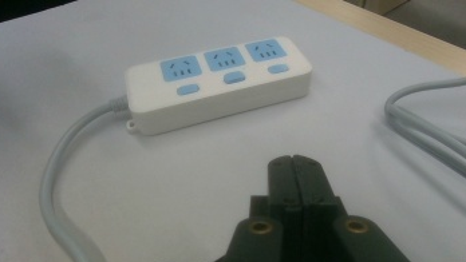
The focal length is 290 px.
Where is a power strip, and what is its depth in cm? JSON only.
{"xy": [190, 90], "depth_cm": 25.0}
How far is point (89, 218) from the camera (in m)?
0.208
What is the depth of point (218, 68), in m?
0.269
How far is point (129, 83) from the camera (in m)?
0.256
